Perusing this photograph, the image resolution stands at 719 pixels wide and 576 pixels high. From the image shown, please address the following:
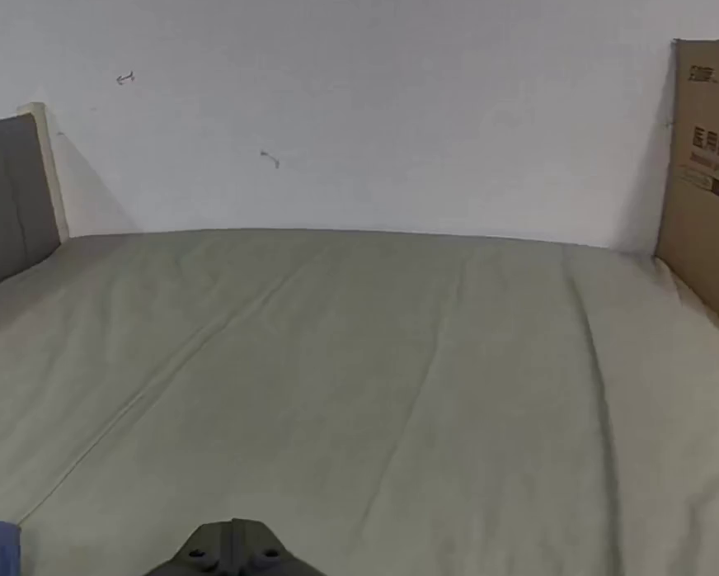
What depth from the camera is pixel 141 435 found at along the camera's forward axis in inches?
16.27

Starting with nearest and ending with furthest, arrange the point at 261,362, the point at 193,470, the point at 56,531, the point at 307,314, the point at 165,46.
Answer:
the point at 56,531 → the point at 193,470 → the point at 261,362 → the point at 307,314 → the point at 165,46

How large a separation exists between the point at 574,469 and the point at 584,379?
164 millimetres

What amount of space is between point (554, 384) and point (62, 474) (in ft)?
1.774

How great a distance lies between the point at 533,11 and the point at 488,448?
0.877m

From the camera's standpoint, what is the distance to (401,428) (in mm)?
453

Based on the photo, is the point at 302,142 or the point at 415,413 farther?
the point at 302,142

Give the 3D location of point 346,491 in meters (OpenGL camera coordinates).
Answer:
(-0.005, -0.170, -0.373)

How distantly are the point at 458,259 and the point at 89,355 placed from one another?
66.4cm

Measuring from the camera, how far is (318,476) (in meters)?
0.387

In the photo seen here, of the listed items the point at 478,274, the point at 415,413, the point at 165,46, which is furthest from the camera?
the point at 165,46

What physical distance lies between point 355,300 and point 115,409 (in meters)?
0.386

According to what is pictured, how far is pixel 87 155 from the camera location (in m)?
1.022

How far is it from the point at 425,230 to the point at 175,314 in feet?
2.014

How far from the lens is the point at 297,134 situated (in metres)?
0.994

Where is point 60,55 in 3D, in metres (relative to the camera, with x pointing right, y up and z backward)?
(-0.693, 0.609, -0.912)

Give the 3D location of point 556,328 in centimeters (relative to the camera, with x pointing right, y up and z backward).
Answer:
(28.9, -5.2, -65.4)

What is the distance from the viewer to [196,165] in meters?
1.030

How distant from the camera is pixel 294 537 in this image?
32.4cm

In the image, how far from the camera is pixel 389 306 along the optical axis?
2.289ft

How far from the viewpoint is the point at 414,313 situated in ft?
2.237

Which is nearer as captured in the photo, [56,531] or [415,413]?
[56,531]
